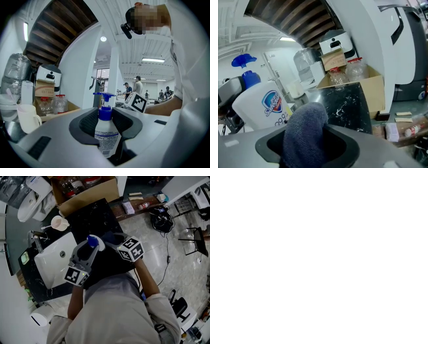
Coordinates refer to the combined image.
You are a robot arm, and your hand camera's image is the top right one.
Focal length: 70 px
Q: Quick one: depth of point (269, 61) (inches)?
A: Maybe 77.3 inches.
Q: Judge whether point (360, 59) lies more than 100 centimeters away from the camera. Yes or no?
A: no
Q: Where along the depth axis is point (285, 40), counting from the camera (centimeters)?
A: 280.5 centimeters, roughly.
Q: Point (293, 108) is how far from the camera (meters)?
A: Its depth is about 0.251 meters.
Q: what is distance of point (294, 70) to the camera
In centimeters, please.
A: Estimated at 307.0 centimeters.
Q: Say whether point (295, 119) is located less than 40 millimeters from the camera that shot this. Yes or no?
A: no
